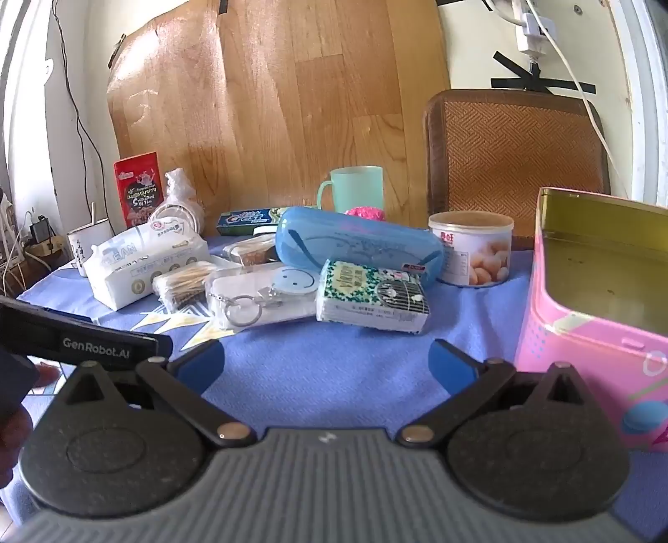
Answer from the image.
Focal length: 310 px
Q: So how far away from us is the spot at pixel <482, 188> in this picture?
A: About 17.6 in from the camera.
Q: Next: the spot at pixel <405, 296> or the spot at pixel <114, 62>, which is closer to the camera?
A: The spot at pixel <405, 296> is in front.
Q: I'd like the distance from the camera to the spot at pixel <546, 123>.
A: Estimated at 14.9 in.
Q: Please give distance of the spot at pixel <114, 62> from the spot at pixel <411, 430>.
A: Best guess: 36.1 in.
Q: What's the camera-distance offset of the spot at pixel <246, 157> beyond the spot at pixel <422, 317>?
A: About 14.6 in further away.
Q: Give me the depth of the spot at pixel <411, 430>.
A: Roughly 2.2 in from the viewpoint.
